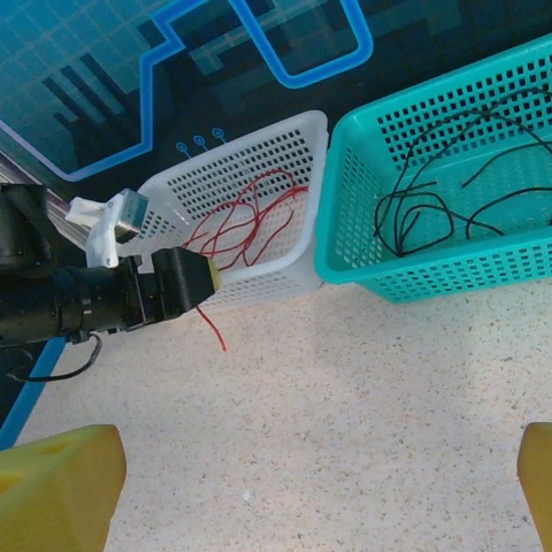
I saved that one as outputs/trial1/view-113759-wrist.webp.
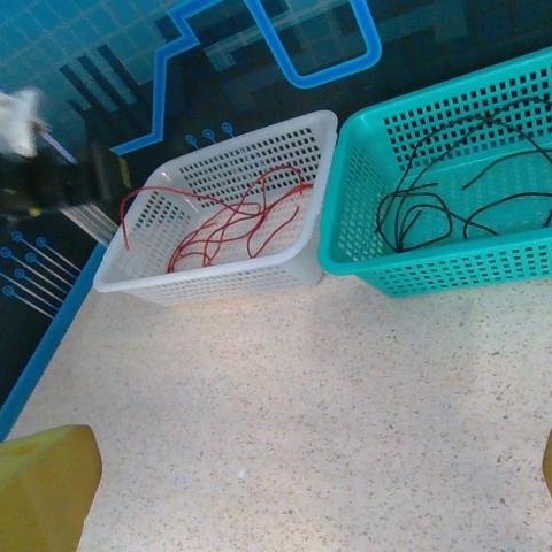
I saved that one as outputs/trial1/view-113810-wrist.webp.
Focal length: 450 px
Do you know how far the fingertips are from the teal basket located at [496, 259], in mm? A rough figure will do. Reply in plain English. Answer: I'd put it at 355 millimeters.
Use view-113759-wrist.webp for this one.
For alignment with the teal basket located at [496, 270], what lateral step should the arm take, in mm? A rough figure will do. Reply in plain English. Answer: Maybe 161 millimeters right.
